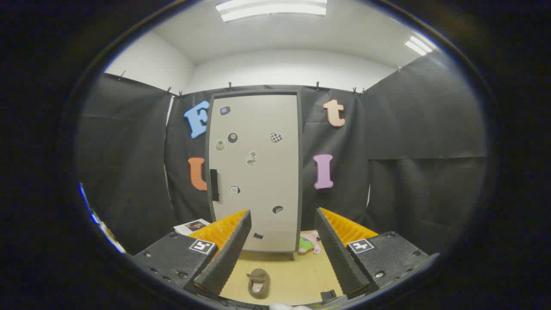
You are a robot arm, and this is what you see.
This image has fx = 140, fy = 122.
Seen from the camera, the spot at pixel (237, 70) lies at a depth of 125.6 centimetres.
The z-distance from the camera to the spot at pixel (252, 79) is 125.2 centimetres.
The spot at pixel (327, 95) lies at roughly 110.6 centimetres from the camera.
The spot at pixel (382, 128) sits 91.3 centimetres from the camera.
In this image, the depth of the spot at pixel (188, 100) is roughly 110.5 centimetres.
